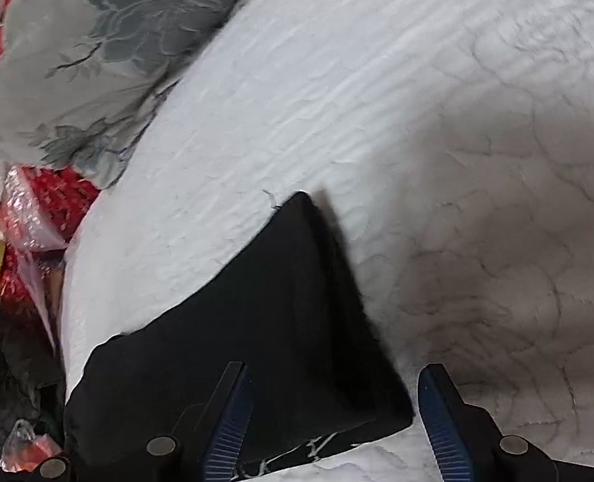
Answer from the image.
(1) What's the distance to the surface at (197, 103) from the camera position? Reply in plain English.
Solution: Approximately 32.5 centimeters.
(2) Is the surface at (357, 322) more than 10 centimeters from where the picture was taken?
Solution: Yep
(3) Which has the larger distance to the camera, the surface at (404, 474) or the surface at (69, 369)? Reply in plain English.
Solution: The surface at (69, 369) is further away.
(4) Estimate how far from the lens the surface at (367, 262) is. Reply in plain English.
Solution: Close to 15.2 centimeters.
(5) Any idea how far the surface at (404, 474) is from the surface at (367, 262)? Reply in plain English.
Solution: I'd say 8.5 centimeters.
(6) How far does the surface at (381, 227) lie from the point of view of this shot? Reply in plain English.
Solution: 14.9 centimeters.
(7) Determine whether the surface at (38, 394) is positioned at a distance of less than 40 centimeters from the camera.
Solution: Nope
